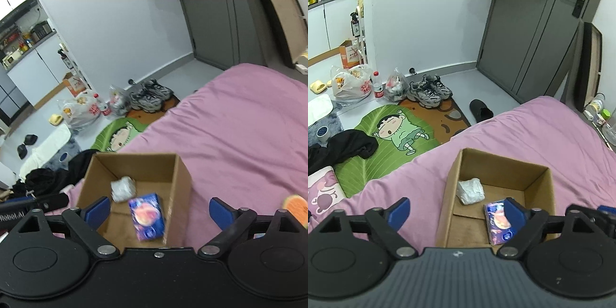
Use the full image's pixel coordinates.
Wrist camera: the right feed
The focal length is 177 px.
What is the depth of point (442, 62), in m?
1.262
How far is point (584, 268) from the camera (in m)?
0.041
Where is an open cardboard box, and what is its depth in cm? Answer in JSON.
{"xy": [540, 187], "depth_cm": 27.8}
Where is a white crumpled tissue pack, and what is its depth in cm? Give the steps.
Location: (470, 191)
Endpoints: (467, 180), (472, 204)
Apparent size = sqrt((472 - 467)^2 + (204 - 180)^2) = 25 px
Actual size: about 4.3 cm
Distance = focal length * actual size / apparent size = 177 * 4.3 / 25 = 30.4 cm
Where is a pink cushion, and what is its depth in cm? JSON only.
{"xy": [317, 192], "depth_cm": 57.7}
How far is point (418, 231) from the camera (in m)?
0.271
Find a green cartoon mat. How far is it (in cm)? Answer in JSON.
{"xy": [383, 142], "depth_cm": 90.2}
